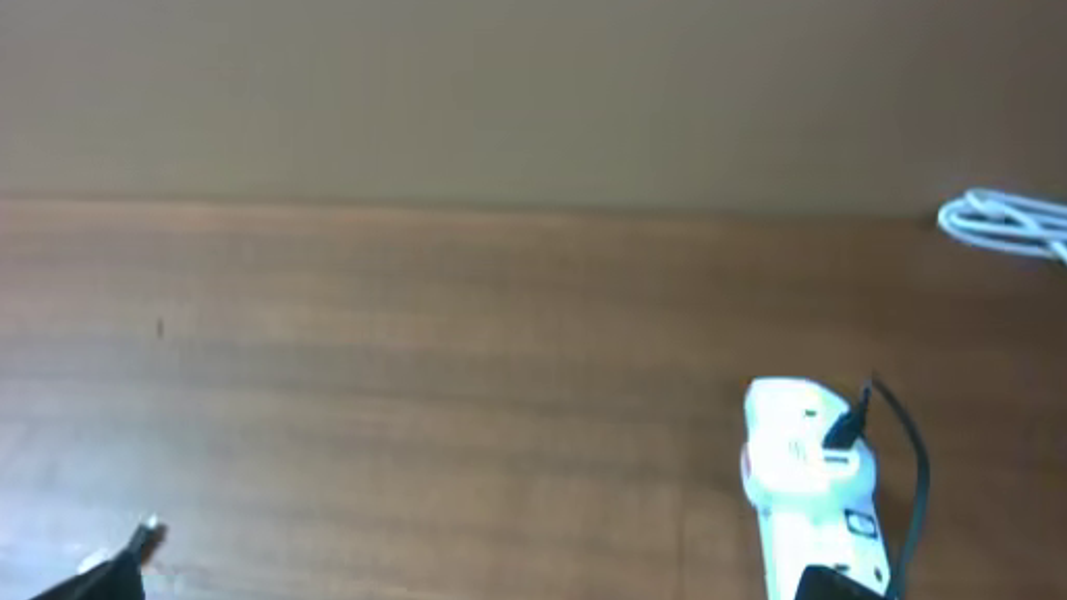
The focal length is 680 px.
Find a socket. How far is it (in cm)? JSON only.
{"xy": [814, 522], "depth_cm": 39.7}
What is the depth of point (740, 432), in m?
0.47
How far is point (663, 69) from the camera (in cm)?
53.2
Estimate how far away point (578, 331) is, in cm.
54.1
